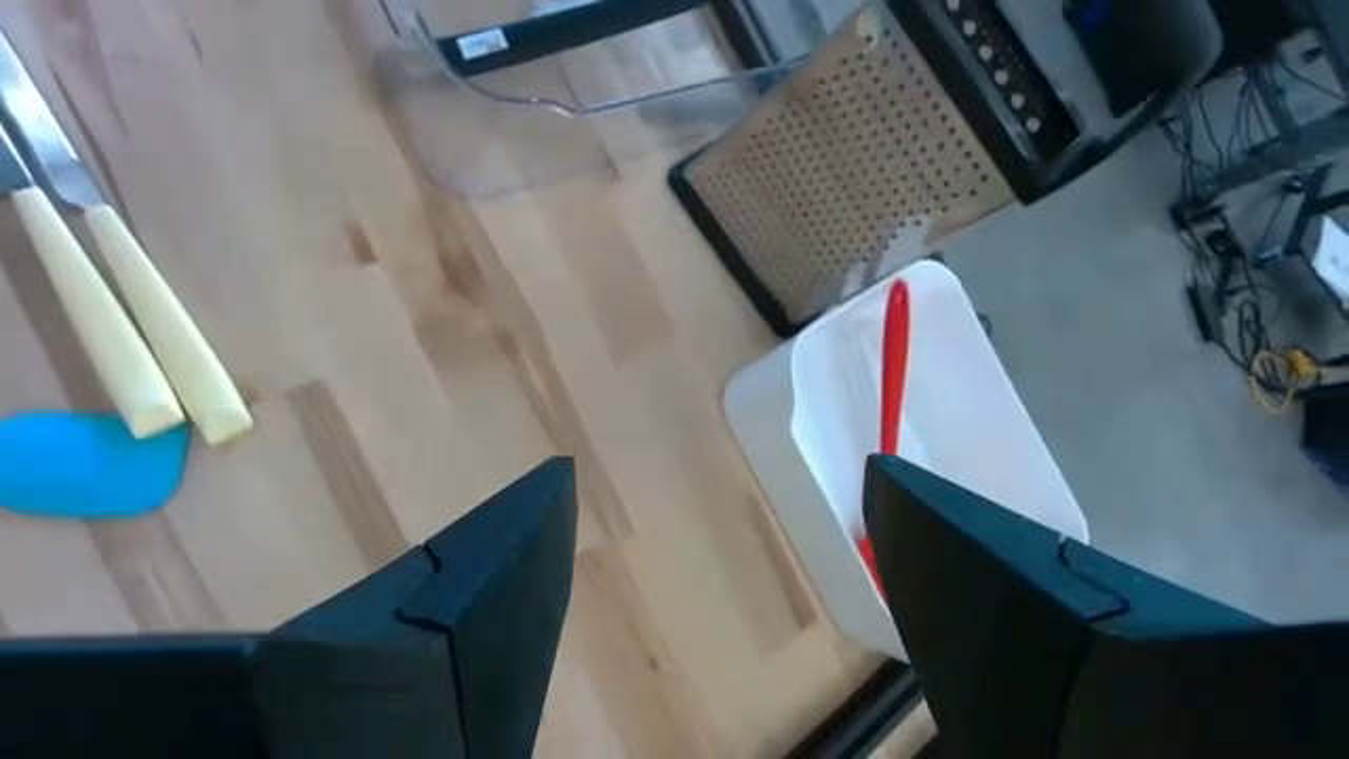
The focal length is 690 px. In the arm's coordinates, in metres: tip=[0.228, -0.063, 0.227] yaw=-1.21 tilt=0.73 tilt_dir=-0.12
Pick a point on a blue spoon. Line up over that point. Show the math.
Blue spoon: at (81, 473)
Going straight down, the gripper lands at: (499, 540)
Offset right in the picture: about -0.161 m
Offset up in the picture: about 0.020 m
Picture right, in the arm's axes = (cos(yaw), sin(yaw)) = (cos(-1.21), sin(-1.21)) = (0.353, -0.936)
Picture up, in the arm's axes = (-sin(yaw), cos(yaw)) = (0.936, 0.353)
Move = offset right * picture right + offset up * picture up = -0.161 * (0.353, -0.936) + 0.020 * (0.936, 0.353) = (-0.038, 0.158) m
New position = tip + move = (0.228, -0.063) + (-0.038, 0.158) = (0.190, 0.095) m
Length of the move = sqrt((-0.038)^2 + 0.158^2) = 0.163 m
Lined up already (within 0.02 m)? 0.163 >= 0.02, so no
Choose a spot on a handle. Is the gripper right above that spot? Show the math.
Handle: at (190, 361)
Going straight down, the gripper lands at: (499, 540)
Offset right in the picture: about -0.134 m
Offset up in the picture: about 0.068 m
Picture right, in the arm's axes = (cos(yaw), sin(yaw)) = (cos(-1.21), sin(-1.21)) = (0.353, -0.936)
Picture up, in the arm's axes = (-sin(yaw), cos(yaw)) = (0.936, 0.353)
Move = offset right * picture right + offset up * picture up = -0.134 * (0.353, -0.936) + 0.068 * (0.936, 0.353) = (0.016, 0.149) m
New position = tip + move = (0.228, -0.063) + (0.016, 0.149) = (0.244, 0.086) m
Length of the move = sqrt(0.016^2 + 0.149^2) = 0.150 m
Lined up (within 0.02 m)? 0.150 >= 0.02, so no
